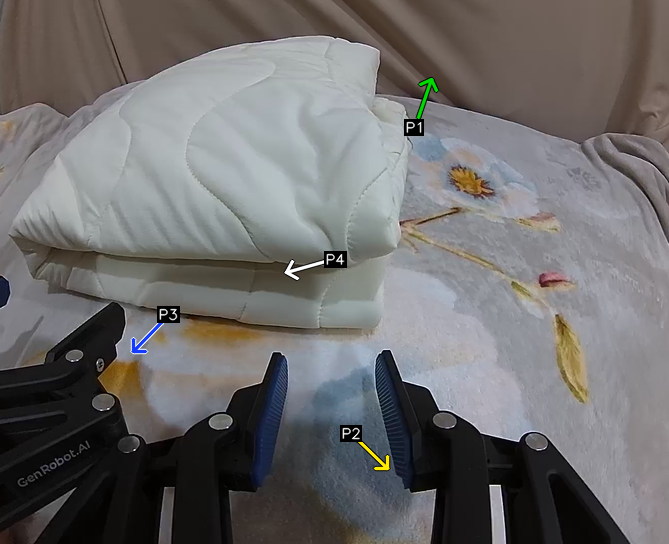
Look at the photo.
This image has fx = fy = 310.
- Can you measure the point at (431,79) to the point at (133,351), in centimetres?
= 54.0
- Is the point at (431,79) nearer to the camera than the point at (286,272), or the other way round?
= point at (286,272)
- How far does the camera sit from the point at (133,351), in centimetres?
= 14.1
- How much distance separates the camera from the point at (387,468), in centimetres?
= 10.8
